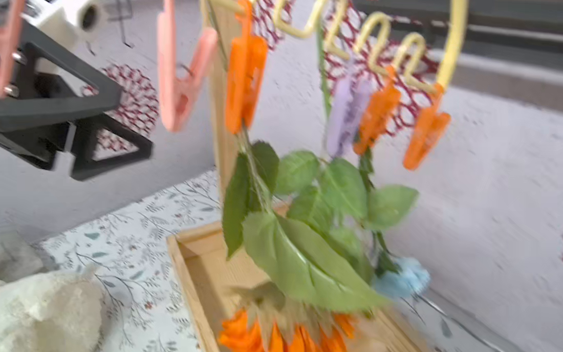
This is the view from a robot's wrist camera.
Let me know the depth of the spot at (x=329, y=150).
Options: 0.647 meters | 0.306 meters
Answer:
0.306 meters
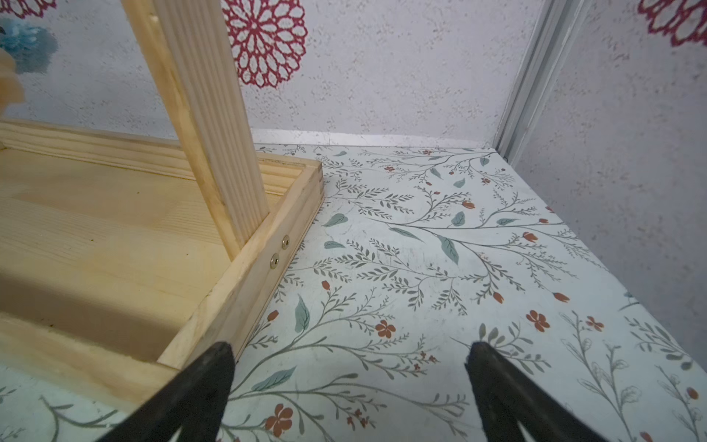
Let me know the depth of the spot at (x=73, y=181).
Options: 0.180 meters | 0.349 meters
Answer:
0.349 meters
